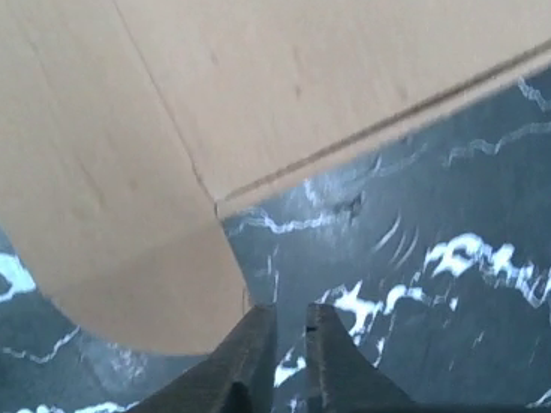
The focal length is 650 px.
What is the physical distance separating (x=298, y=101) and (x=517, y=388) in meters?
0.190

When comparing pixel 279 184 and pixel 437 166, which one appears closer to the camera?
pixel 279 184

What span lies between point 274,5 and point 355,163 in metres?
0.092

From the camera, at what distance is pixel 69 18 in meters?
0.192

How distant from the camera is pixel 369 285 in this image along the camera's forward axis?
0.283 m

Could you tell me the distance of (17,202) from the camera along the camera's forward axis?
0.198 metres

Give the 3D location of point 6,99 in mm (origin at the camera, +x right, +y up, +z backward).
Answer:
(-76, 30, -193)

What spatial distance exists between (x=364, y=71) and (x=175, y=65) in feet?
0.191

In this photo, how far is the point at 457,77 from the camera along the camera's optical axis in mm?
211

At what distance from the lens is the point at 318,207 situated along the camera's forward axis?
0.275 m

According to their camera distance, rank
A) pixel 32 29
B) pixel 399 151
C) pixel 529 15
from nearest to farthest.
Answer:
pixel 32 29
pixel 529 15
pixel 399 151

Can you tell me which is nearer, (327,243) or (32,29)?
(32,29)

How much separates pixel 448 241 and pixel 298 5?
5.30 inches

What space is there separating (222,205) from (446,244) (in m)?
0.124

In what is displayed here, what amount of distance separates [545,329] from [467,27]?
16.2 cm

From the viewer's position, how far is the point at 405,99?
210mm

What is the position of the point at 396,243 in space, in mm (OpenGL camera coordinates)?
(53, -16, -282)

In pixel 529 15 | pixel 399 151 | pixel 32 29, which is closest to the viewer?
pixel 32 29

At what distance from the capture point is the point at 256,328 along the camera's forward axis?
0.411ft

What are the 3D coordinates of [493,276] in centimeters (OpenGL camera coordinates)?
(10.1, -3.2, -29.2)

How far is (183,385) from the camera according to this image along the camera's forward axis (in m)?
0.095

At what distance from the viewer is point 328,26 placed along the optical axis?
0.667 ft
